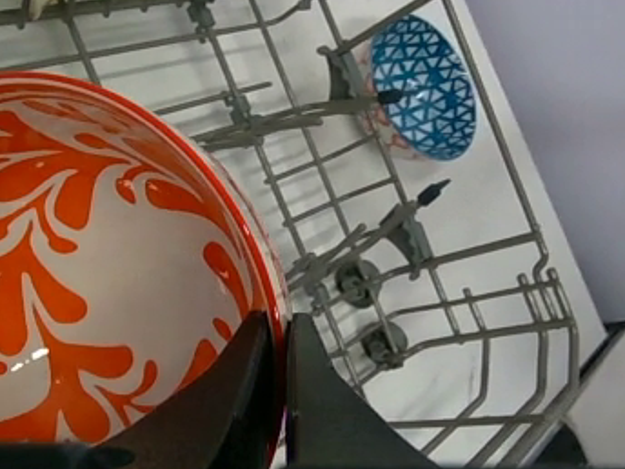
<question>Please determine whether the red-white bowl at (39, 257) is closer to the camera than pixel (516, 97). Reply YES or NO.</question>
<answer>YES</answer>
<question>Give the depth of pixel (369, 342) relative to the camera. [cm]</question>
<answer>Pixel (369, 342) sits about 49.5 cm away.</answer>
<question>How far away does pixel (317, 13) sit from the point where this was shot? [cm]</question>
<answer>Roughly 56.2 cm from the viewpoint.</answer>
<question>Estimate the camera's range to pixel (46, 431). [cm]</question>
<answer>Roughly 18.4 cm from the viewpoint.</answer>
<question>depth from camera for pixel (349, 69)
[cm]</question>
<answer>Around 44.6 cm.</answer>
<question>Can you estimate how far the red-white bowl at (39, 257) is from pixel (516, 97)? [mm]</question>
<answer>651 mm</answer>
